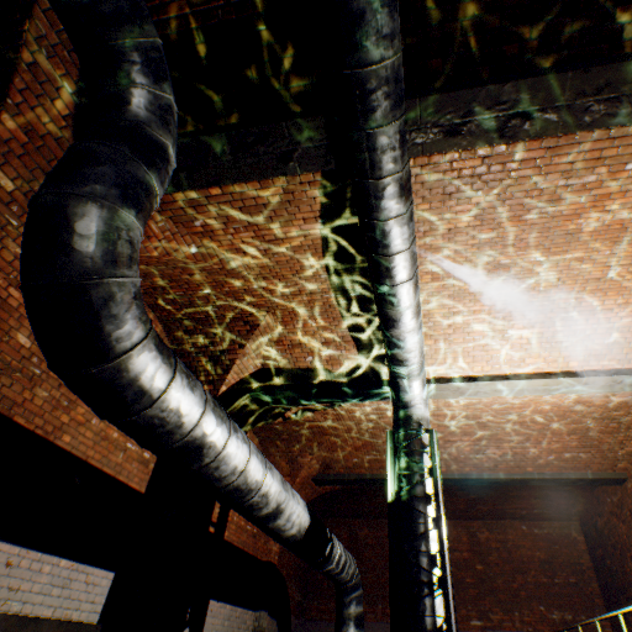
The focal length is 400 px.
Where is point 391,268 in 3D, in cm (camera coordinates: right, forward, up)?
(91, 463, 57)

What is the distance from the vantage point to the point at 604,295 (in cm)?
556

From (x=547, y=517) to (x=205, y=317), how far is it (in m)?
13.7

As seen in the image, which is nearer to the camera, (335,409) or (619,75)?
(619,75)

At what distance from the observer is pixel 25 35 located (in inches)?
139

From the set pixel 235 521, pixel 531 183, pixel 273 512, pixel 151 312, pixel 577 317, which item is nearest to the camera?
pixel 531 183

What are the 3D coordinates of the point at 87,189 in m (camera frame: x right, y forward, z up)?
(-1.36, 2.42, 0.76)

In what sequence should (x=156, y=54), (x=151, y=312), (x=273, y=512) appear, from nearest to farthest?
(x=156, y=54) < (x=273, y=512) < (x=151, y=312)

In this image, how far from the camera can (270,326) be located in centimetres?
692

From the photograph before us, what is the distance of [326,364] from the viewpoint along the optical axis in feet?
24.1

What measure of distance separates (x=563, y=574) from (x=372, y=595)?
6.21 meters

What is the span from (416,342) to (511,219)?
2.17 m

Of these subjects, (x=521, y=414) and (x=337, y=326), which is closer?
(x=337, y=326)

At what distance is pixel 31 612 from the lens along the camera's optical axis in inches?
187

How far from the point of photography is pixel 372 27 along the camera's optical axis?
281 cm

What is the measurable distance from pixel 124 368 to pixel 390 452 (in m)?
4.70

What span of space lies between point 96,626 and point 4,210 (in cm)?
520

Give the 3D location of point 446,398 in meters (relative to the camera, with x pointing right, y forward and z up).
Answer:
(2.48, 7.39, -1.54)

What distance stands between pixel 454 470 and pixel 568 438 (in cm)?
297

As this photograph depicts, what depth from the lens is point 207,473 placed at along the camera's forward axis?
3.62 metres

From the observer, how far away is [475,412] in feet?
28.5

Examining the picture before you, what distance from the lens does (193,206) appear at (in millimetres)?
4857

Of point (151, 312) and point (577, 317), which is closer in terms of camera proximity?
point (577, 317)
